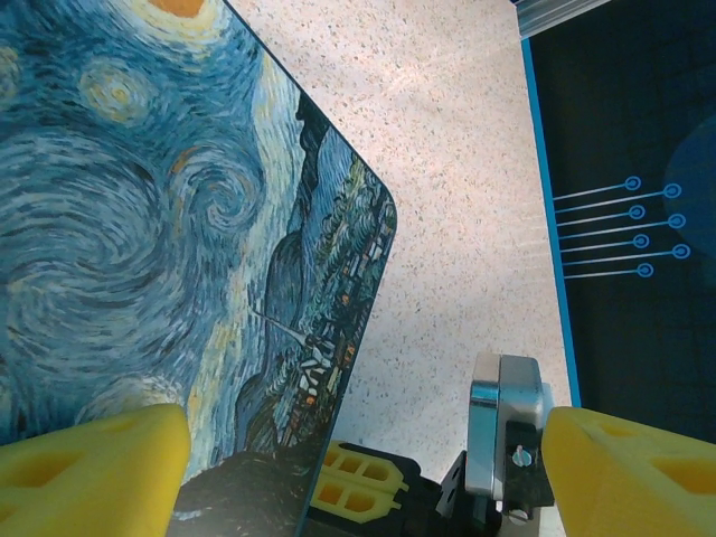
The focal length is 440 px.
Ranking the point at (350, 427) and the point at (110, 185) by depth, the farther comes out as the point at (350, 427).
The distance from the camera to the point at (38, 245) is 8.3 centimetres.
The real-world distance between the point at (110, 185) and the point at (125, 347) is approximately 3.5 centimetres.
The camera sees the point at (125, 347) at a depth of 9.4 centimetres.
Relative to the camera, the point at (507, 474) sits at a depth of 12.9 centimetres.
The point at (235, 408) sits 11.0 centimetres from the camera.
